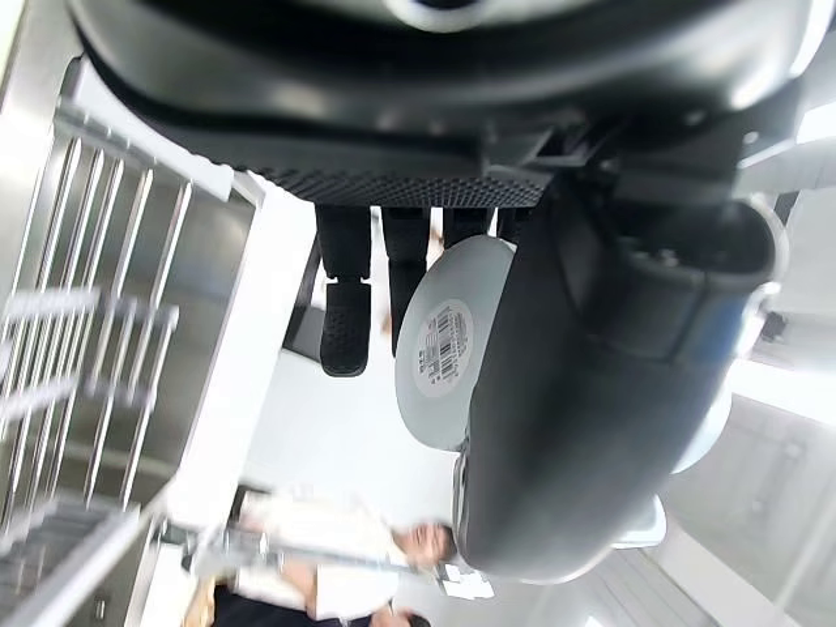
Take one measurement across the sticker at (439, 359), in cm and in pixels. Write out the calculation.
Actual span: about 2.8 cm
Opposite edges: (429, 397), (457, 301)
Span in the image = sqrt((457 - 429)^2 + (397 - 301)^2) = 100 px
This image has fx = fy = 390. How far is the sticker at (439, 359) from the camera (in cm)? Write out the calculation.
Distance = focal length * actual span / span in the image = 390 * 2.8 / 100 = 10.9 cm
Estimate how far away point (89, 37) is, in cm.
4.1
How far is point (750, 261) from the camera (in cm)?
4.4
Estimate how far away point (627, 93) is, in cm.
4.0
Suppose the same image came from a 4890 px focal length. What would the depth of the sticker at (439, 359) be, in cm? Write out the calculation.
Distance = focal length * actual span / span in the image = 4890 * 2.8 / 100 = 136.9 cm
